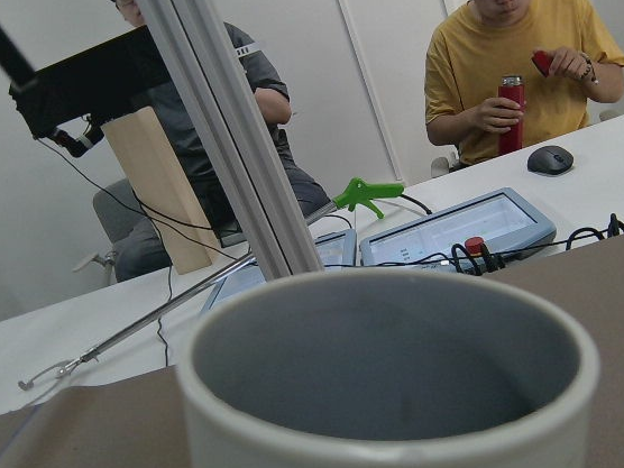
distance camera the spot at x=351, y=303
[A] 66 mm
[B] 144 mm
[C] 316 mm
B
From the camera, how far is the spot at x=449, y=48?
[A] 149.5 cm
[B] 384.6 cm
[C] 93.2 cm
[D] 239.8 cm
A
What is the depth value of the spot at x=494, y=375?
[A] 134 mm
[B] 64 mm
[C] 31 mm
A
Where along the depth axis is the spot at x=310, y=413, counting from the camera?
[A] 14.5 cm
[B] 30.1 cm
A
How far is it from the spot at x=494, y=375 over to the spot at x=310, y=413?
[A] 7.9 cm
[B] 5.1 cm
B
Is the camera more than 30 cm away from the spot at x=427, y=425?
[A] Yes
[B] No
B
